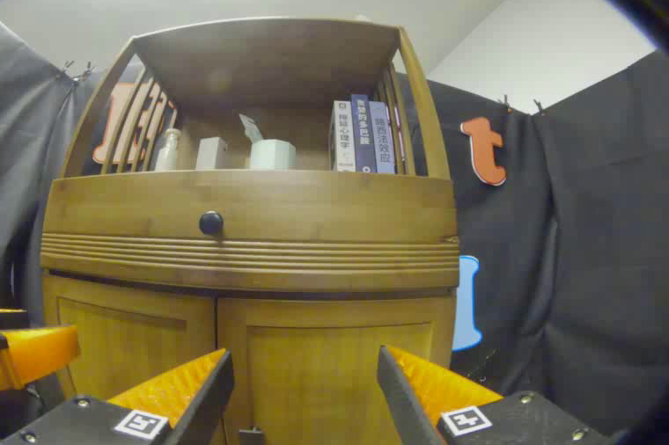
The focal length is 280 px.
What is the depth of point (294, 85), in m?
0.771
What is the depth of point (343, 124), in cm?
64.3
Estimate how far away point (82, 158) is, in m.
0.384
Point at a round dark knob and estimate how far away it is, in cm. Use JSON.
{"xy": [210, 222], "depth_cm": 27.9}
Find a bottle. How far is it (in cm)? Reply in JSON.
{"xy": [167, 155], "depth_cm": 66.7}
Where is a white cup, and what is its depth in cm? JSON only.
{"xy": [273, 152], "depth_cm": 52.3}
